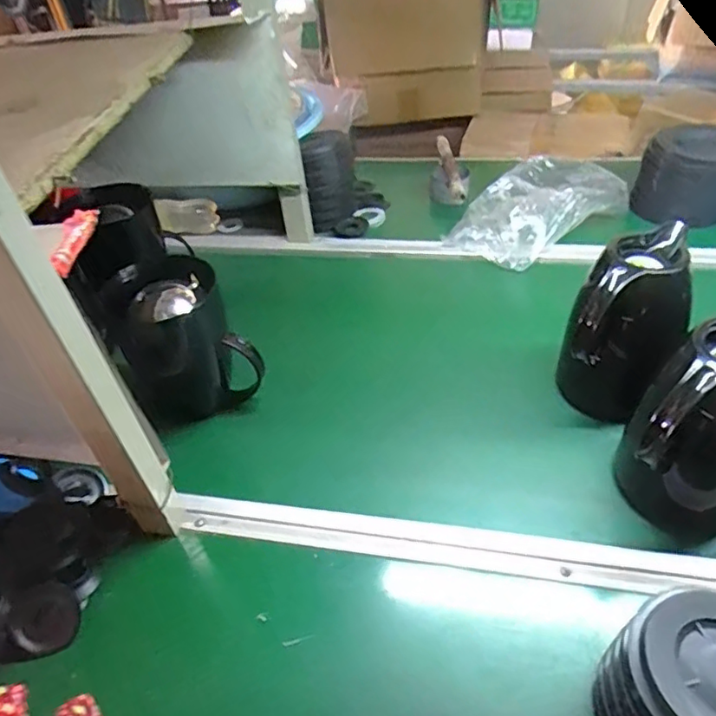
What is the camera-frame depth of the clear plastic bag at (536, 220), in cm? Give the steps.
Edge pixels: (461, 252), (604, 168)
Actual size across the line of sight ≈ 28.2 cm
Size in pixels = √((604 − 461)² + (252 − 168)²) = 166 px
Focal length ≈ 580 px
Distance from the camera = focal length × actual size / size in pixels = 580 × 28.2 / 166 = 98.5 cm
